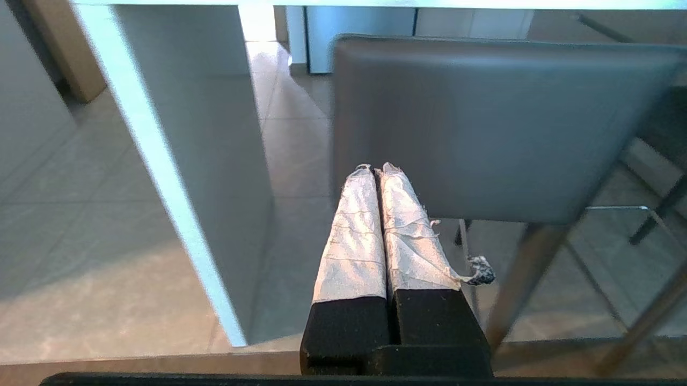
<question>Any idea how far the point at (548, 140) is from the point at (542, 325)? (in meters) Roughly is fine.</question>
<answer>About 0.76 m apart.</answer>
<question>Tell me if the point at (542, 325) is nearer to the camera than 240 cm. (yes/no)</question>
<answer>yes</answer>
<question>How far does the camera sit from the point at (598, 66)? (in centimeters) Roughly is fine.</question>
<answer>Roughly 37 cm.</answer>
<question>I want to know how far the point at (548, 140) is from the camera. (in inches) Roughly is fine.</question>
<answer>Somewhere near 17 in.</answer>
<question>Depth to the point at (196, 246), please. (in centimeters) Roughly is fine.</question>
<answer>Estimated at 63 cm.</answer>
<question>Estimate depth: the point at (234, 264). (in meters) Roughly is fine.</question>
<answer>Roughly 0.81 m from the viewpoint.</answer>
